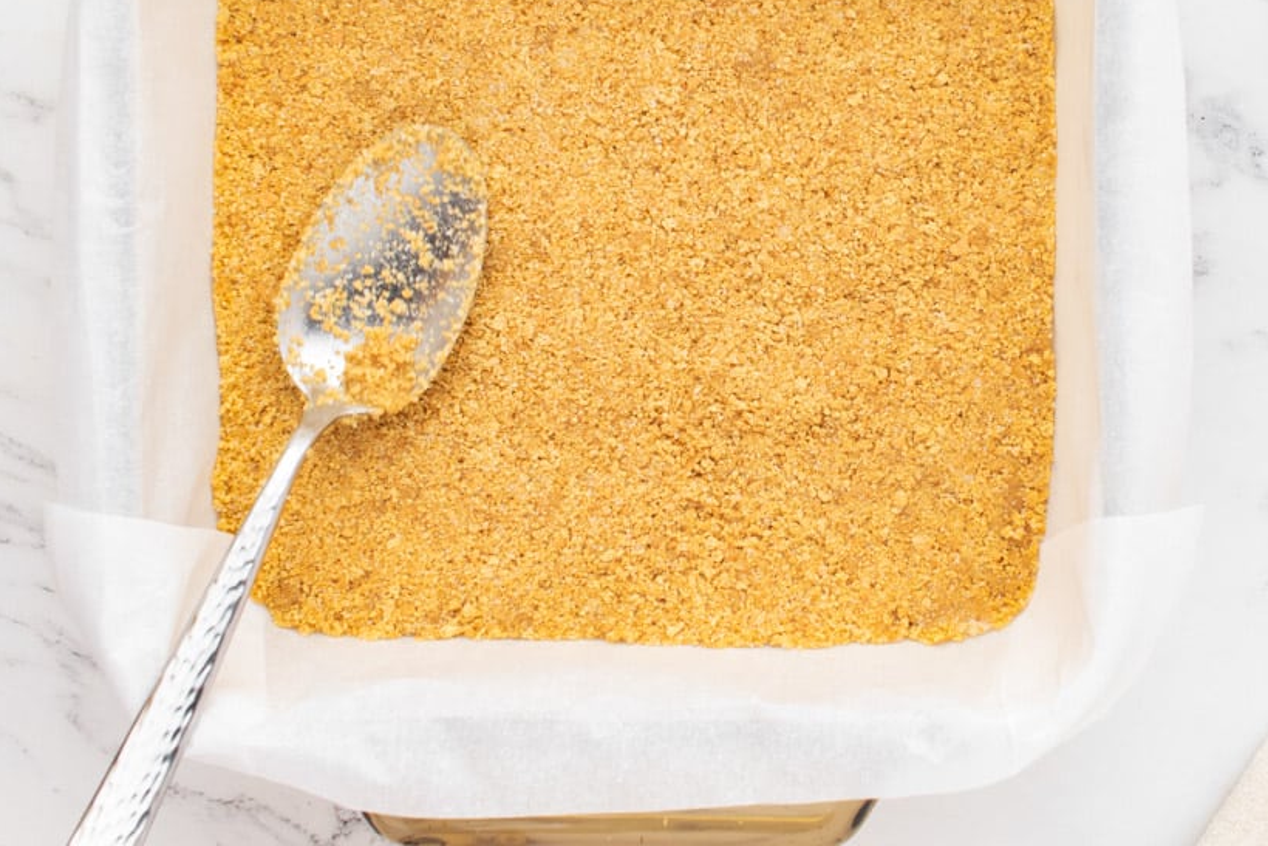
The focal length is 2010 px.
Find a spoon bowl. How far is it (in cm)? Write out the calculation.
Location: (384, 272)
Opposite edges: (323, 402), (446, 132)
Size in pixels = sqrt((446 - 323)^2 + (402 - 132)^2) = 297 px
Actual size ≈ 7.0 cm
Distance = focal length * actual size / size in pixels = 2010 * 7.0 / 297 = 47.4 cm
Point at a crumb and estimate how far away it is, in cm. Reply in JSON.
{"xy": [657, 218], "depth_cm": 48.1}
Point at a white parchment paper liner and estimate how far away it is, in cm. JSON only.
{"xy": [158, 232], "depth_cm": 46.6}
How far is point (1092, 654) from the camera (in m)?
0.45
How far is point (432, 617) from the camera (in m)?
0.48
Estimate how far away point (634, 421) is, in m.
0.48
